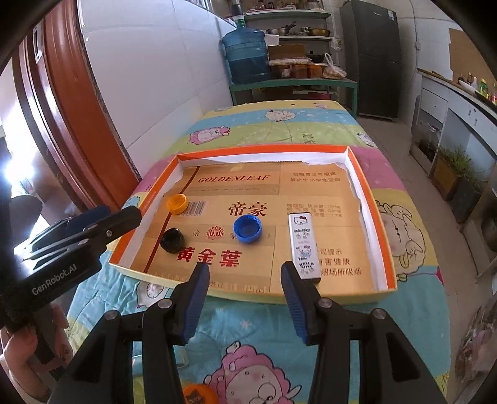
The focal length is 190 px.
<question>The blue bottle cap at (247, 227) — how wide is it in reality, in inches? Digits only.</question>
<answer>1.2</answer>
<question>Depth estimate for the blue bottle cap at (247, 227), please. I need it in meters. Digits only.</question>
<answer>0.216</answer>
